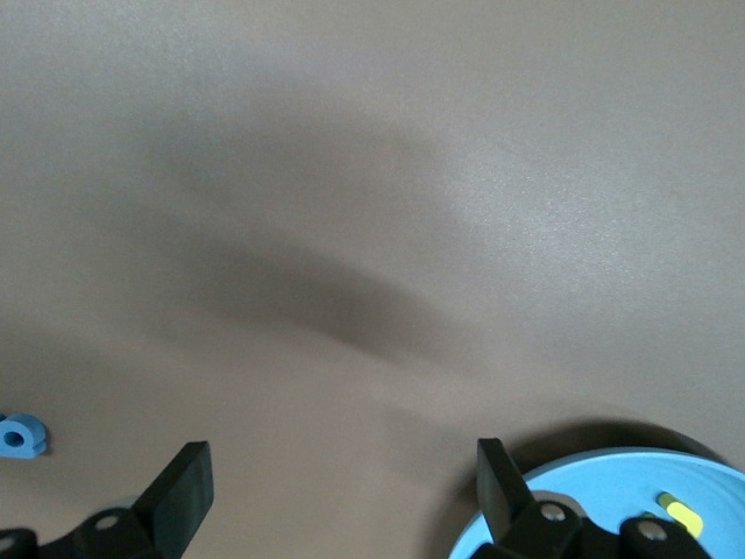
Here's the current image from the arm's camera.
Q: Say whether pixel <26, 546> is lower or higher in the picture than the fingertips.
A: lower
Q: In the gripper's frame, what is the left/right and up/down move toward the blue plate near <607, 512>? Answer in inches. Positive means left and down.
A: [-5.4, 2.9]
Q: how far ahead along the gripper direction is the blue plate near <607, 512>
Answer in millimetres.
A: 68
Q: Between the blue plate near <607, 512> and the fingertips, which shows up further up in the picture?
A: the fingertips
